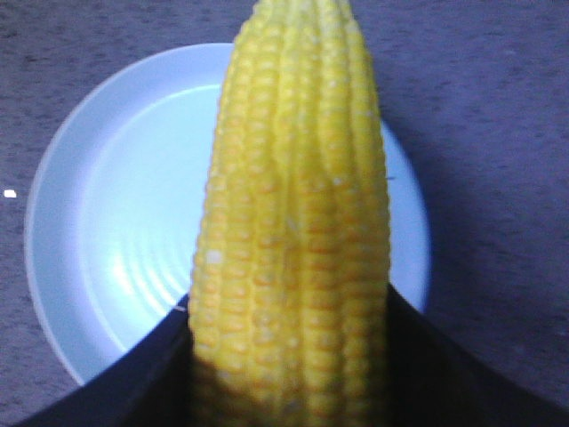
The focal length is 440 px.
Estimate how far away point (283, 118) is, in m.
0.093
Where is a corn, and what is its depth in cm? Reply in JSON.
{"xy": [287, 307], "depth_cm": 8.2}
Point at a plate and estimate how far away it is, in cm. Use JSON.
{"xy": [113, 213], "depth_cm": 22.5}
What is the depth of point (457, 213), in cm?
21.4
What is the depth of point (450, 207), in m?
0.215
